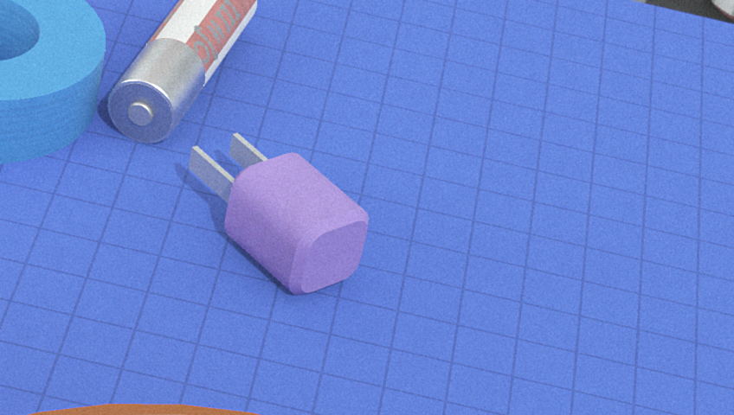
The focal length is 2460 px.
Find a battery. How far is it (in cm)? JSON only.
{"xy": [176, 67], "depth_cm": 61.9}
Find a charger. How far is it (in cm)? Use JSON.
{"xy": [287, 216], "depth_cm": 57.2}
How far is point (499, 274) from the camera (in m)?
0.604
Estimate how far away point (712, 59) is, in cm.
70.8
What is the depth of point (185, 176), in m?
0.612
